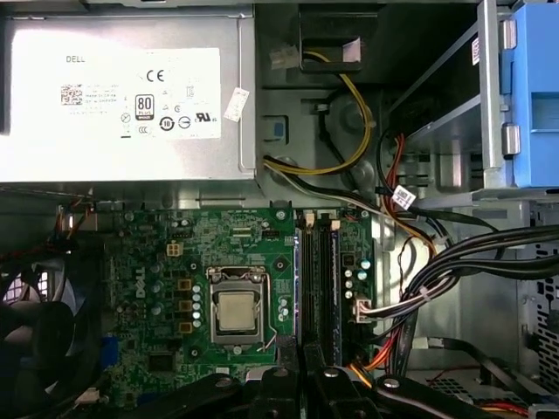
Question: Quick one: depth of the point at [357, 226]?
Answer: About 30.1 centimetres

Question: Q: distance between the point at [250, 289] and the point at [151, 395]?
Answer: About 12.6 centimetres

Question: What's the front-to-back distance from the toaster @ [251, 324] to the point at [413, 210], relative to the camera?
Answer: This image doesn't seem to have a toaster in it.

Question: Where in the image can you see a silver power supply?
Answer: [122, 105]

